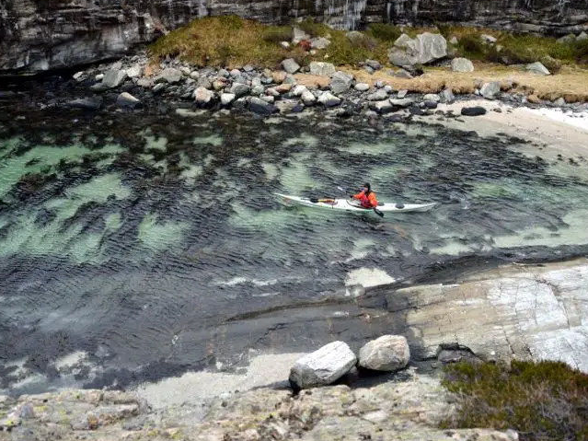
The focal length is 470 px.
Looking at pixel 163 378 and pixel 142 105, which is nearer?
pixel 163 378

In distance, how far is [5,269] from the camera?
17.2m

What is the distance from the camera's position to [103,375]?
13299 mm

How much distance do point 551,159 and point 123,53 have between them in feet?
102

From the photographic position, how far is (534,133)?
90.1ft

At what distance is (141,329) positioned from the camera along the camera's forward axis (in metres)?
14.9

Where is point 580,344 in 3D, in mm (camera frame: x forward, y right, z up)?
(12455, 7542, -3274)

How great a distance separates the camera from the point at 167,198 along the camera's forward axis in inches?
852

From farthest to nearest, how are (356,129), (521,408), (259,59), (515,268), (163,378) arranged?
1. (259,59)
2. (356,129)
3. (515,268)
4. (163,378)
5. (521,408)

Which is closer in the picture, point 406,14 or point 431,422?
point 431,422

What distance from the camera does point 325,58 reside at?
118 ft

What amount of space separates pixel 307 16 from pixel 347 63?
632cm

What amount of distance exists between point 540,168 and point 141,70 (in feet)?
93.1

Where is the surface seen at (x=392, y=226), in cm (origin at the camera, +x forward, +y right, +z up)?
(1966, 409, -27)

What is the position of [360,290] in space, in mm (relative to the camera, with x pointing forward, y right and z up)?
(16163, 2264, -2390)

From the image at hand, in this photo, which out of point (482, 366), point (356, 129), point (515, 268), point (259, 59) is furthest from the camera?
point (259, 59)

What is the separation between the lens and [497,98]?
31739 millimetres

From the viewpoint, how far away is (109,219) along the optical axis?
20047 mm

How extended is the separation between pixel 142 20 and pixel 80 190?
2017 centimetres

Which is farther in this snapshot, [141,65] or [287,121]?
[141,65]

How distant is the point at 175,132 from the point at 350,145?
10552 millimetres

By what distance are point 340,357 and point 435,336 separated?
317cm

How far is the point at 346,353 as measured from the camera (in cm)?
1283
